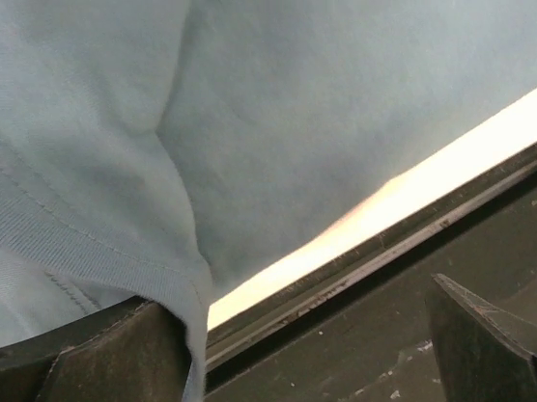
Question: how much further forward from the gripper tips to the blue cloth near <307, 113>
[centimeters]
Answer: 5.0 centimeters

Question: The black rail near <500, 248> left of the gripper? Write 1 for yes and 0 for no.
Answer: 0

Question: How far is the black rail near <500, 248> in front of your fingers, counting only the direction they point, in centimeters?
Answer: 6.8 centimeters

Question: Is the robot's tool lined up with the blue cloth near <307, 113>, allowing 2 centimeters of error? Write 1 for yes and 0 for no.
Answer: 0

